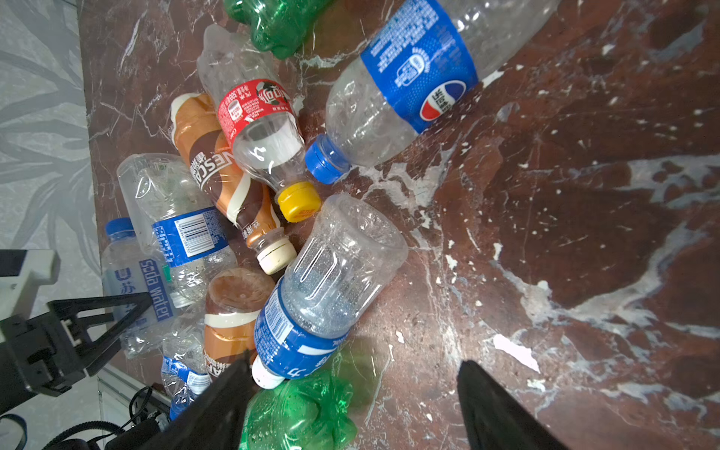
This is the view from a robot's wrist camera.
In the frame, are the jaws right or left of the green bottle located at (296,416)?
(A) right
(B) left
A
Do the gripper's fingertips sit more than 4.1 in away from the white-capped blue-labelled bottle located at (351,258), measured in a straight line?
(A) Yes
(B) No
B
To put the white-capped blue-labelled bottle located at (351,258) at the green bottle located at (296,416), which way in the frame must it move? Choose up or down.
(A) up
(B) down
B
